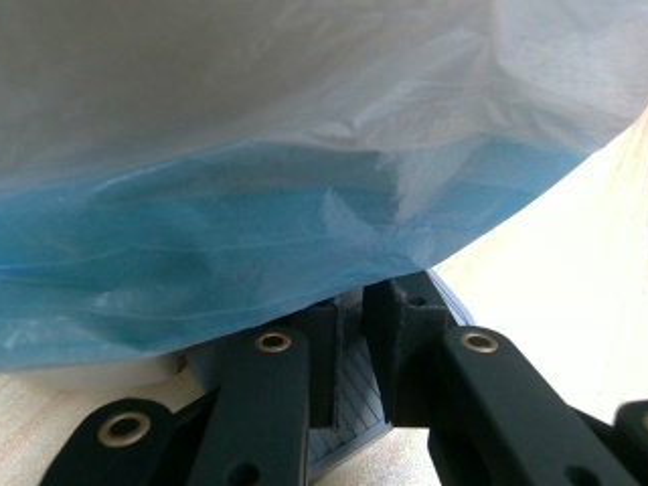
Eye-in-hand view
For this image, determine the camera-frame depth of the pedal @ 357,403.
92 millimeters
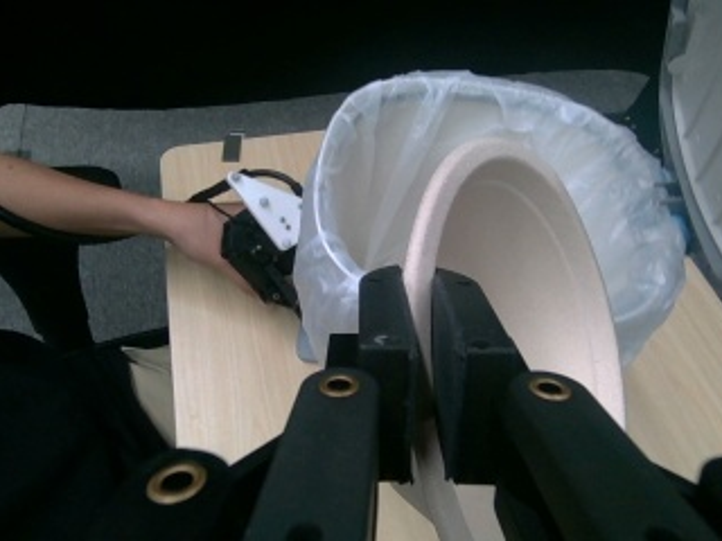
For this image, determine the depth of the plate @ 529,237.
197 millimeters
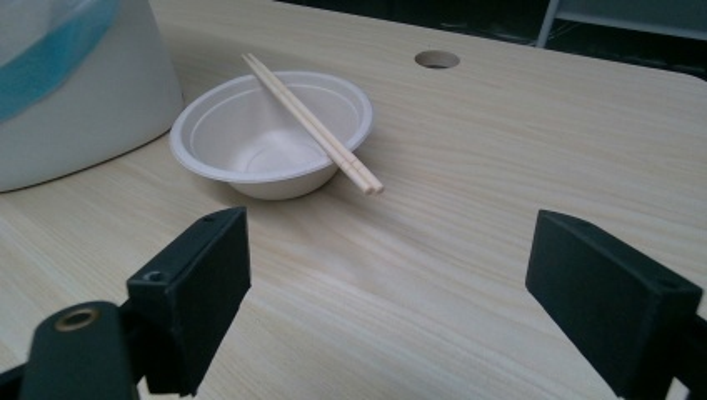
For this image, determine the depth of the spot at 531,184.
255 millimeters
